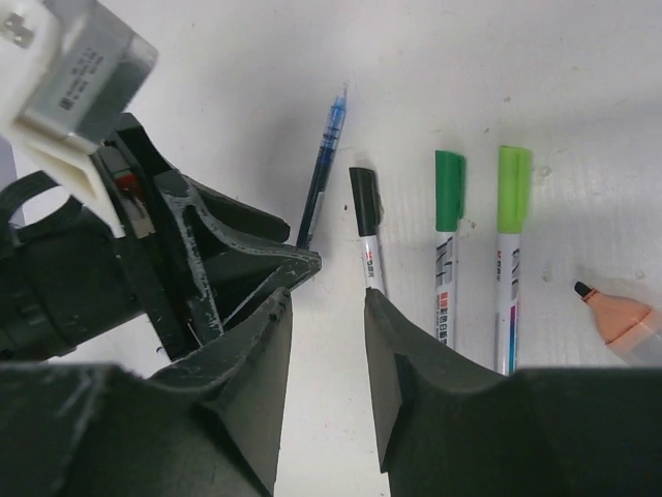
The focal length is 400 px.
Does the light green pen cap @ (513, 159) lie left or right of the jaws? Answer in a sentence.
The light green pen cap @ (513, 159) lies to the gripper's right.
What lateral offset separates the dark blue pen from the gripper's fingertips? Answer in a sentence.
Seen from the wrist camera, the dark blue pen is offset from the fingertips by 0.5 cm to the right.
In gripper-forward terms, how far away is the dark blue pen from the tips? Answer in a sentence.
In the pointing direction, the distance still to close between the jaws and the dark blue pen is 14.4 cm.
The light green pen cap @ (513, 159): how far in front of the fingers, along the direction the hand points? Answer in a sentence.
Counting only the direction the gripper points, the light green pen cap @ (513, 159) is ahead of the jaw tips by 6.9 cm.
